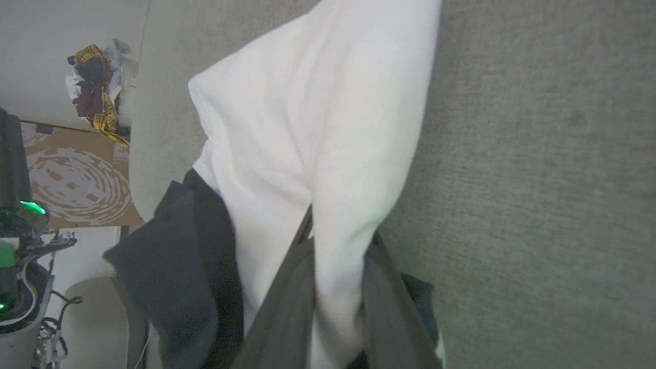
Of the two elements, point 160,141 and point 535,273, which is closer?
point 535,273

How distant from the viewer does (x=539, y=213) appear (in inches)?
3.22

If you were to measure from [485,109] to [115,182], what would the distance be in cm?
168.0

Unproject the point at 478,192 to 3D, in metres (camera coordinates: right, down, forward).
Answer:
(0.056, 0.003, 0.093)

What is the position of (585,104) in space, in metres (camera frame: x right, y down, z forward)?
(0.079, -0.024, 0.074)

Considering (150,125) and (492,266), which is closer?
(492,266)

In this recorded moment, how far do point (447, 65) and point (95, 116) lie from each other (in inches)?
66.13

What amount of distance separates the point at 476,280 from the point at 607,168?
0.178 ft

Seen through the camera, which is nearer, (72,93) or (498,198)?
(498,198)

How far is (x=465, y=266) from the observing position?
97mm

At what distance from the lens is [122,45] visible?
4.065 ft

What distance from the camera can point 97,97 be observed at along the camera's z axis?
47.66 inches

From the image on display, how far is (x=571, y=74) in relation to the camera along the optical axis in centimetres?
7.6

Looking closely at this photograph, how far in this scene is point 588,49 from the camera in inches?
2.89

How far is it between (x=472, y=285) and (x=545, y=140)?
0.058m

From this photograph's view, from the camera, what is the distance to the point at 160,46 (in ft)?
1.215

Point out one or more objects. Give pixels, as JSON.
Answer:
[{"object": "white garment", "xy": [318, 127]}]

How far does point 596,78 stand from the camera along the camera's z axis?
72 millimetres
